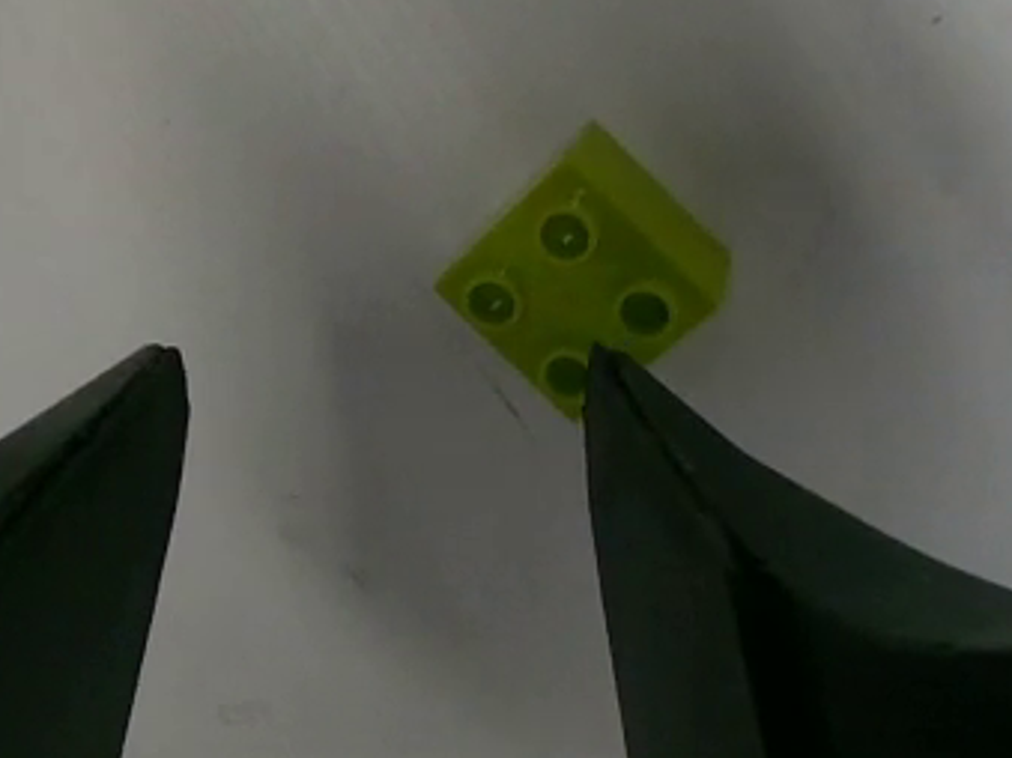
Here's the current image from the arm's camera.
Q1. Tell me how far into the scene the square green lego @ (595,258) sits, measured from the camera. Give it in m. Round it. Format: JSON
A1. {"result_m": 0.17}

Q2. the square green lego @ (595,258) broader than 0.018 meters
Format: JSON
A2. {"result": true}

